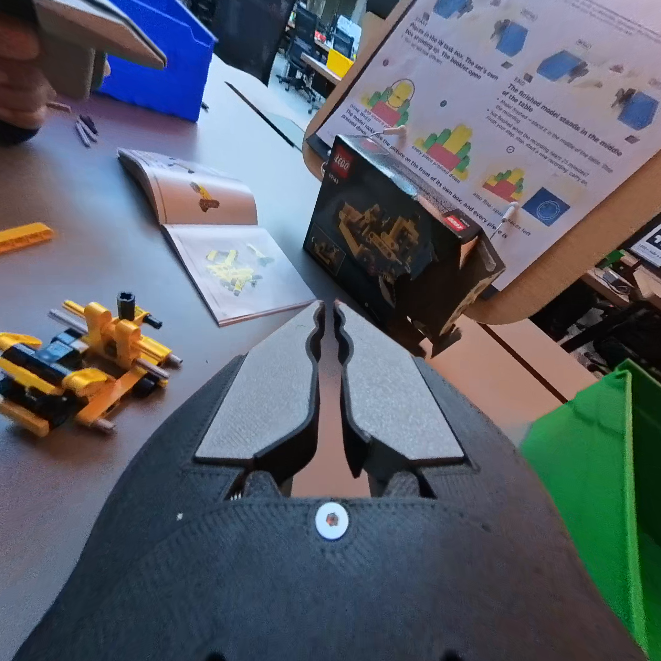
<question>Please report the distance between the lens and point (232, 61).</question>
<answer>1.315 m or so.</answer>
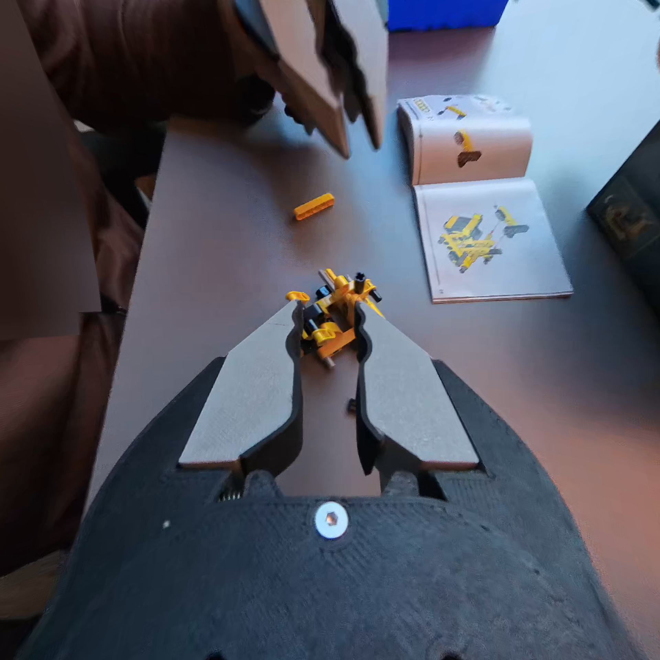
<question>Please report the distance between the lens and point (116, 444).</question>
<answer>0.188 m or so.</answer>
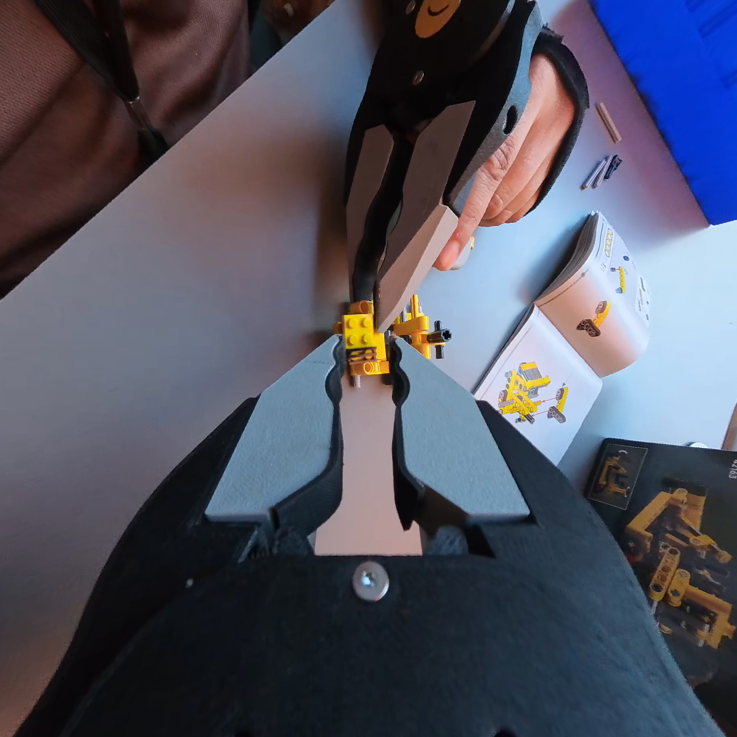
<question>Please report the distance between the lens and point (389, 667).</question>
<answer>0.041 m or so.</answer>
